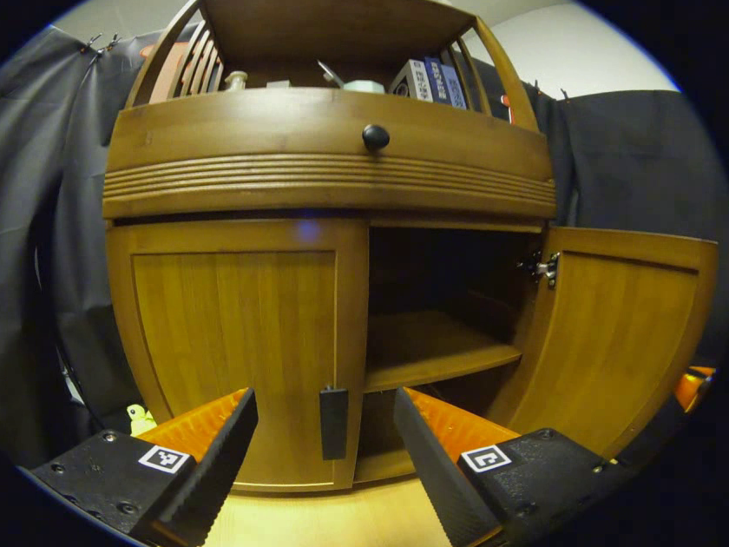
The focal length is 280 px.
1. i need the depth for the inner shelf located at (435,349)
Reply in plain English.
Measured from the camera, the inner shelf located at (435,349) is 37.6 cm away.
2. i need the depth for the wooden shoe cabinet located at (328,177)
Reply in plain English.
Measured from the camera, the wooden shoe cabinet located at (328,177) is 21.8 cm away.
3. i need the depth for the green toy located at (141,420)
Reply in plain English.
Measured from the camera, the green toy located at (141,420) is 30.9 cm away.
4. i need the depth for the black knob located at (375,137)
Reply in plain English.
Measured from the camera, the black knob located at (375,137) is 21.0 cm away.
